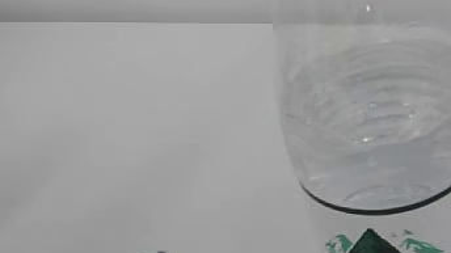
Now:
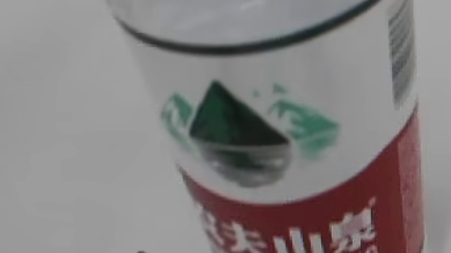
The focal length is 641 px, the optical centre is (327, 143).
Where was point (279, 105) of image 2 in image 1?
[407, 241]
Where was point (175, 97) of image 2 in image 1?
[340, 236]
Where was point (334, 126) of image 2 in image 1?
[440, 252]
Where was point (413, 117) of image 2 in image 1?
out of view
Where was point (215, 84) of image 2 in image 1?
[369, 230]
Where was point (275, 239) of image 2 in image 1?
out of view
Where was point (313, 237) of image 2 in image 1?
out of view
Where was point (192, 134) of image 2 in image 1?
out of view
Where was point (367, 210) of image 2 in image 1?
out of view
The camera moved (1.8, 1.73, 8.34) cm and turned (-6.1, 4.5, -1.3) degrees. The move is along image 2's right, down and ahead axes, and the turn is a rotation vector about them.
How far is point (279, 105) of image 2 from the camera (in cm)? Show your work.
In image 1: (407, 241)
Lens distortion: small
Corrected for the turn = (407, 241) rotated by (6.1, -4.5, 1.3) degrees = (354, 173)
Parallax in x = 354 - 279 = 75 px
Pixels from centre = 354 - 327 = 27 px
Depth = (focal length · move right - pixels from centre · move ahead) / parallax = (641 · 1.8 - 27 · 8.34) / 75 = (1153.8 - 225.18) / 75 = 928.62 / 75 = 12.4 cm
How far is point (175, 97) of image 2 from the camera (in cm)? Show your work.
In image 1: (340, 236)
Lens distortion: small
Corrected for the turn = (340, 236) rotated by (6.1, -4.5, 1.3) degrees = (288, 167)
Parallax in x = 288 - 175 = 113 px
Pixels from centre = 288 - 327 = -39 px
Depth = (focal length · move right - pixels from centre · move ahead) / parallax = (641 · 1.8 - (-39) · 8.34) / 113 = (1153.8 - (-325.26)) / 113 = 1479.06 / 113 = 13.1 cm
